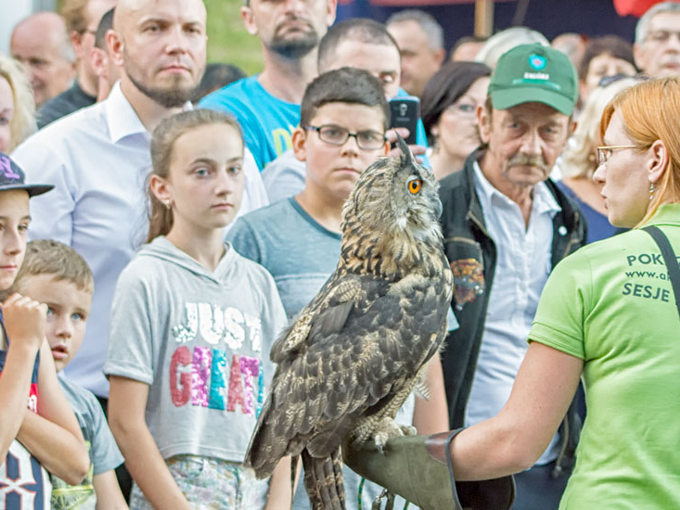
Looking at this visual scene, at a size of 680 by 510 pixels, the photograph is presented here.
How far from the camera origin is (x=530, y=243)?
8.00 meters

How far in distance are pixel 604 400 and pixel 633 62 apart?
9.06 metres

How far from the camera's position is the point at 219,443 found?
6278mm

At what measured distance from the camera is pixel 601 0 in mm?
17306

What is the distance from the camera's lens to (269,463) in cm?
516

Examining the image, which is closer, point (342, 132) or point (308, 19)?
point (342, 132)

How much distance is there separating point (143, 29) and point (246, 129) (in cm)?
87

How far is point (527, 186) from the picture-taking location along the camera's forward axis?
8.10m

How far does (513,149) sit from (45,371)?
276 centimetres

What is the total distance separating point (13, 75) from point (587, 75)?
5.48 meters

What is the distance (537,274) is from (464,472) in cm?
346

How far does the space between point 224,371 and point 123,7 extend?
236cm

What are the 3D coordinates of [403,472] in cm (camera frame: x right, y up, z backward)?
(15, -50, -483)

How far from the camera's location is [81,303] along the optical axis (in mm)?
6571

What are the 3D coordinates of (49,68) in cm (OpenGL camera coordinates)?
(-177, 114, -1274)

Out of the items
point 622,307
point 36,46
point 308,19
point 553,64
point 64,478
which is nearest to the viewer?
point 622,307

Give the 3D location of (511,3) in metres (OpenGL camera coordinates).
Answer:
(1.50, 2.21, -18.22)

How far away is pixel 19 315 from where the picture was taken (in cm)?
551

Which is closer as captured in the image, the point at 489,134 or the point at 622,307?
the point at 622,307

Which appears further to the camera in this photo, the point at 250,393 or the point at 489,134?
the point at 489,134

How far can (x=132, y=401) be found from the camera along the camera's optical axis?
620 centimetres

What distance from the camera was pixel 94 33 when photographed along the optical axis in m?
10.9

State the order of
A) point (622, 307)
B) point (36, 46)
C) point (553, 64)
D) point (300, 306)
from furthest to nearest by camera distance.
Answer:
point (36, 46) > point (553, 64) > point (300, 306) > point (622, 307)
